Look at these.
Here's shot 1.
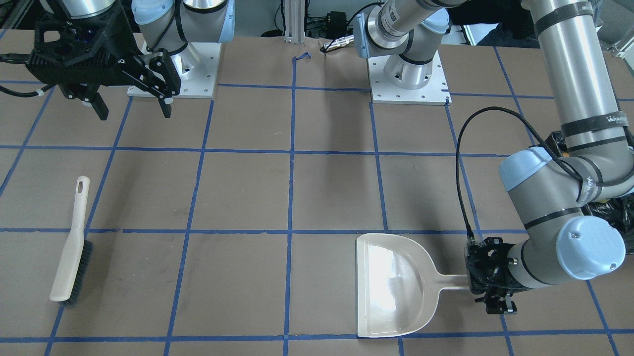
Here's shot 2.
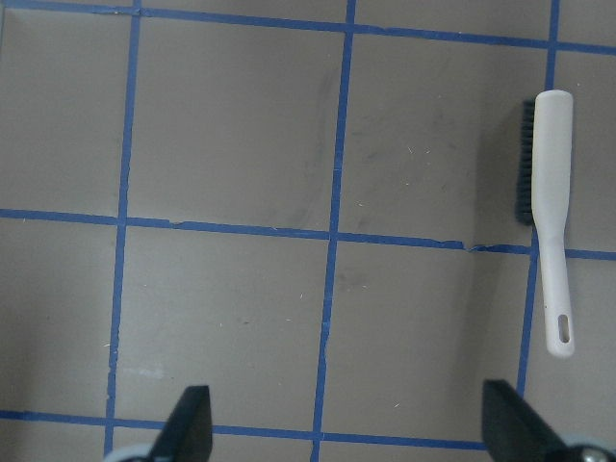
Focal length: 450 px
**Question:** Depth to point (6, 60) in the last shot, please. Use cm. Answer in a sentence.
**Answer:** Along the camera's viewing axis, point (6, 60) in the last shot is 50.0 centimetres out.

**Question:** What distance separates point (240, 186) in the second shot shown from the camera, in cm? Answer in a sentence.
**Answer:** Seen from the camera, point (240, 186) in the second shot shown lies at a depth of 51.3 centimetres.

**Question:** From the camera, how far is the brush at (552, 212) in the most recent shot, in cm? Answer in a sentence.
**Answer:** The distance between the lens and the brush at (552, 212) in the most recent shot is 46.5 centimetres.

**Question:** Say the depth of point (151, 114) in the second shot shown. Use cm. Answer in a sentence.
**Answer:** Point (151, 114) in the second shot shown appears at a camera distance of 50.6 centimetres.

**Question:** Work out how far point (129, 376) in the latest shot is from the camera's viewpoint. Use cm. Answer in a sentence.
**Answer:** Point (129, 376) in the latest shot has a depth from the camera of 52.2 centimetres.

